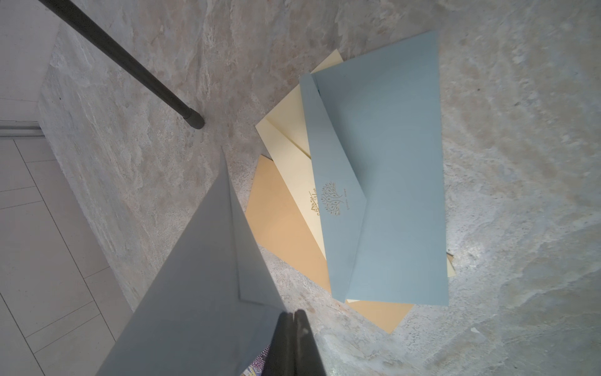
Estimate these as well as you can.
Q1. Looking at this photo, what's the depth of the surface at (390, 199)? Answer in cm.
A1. Depth: 20.4 centimeters.

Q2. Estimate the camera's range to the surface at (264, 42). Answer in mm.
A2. Estimated at 220 millimeters.

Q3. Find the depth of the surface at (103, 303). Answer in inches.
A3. It's roughly 22.5 inches from the lens.

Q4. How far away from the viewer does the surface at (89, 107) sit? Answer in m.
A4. It's 0.408 meters away.

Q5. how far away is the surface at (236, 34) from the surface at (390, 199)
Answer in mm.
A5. Somewhere around 232 millimeters.

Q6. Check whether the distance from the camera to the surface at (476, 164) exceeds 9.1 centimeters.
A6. yep

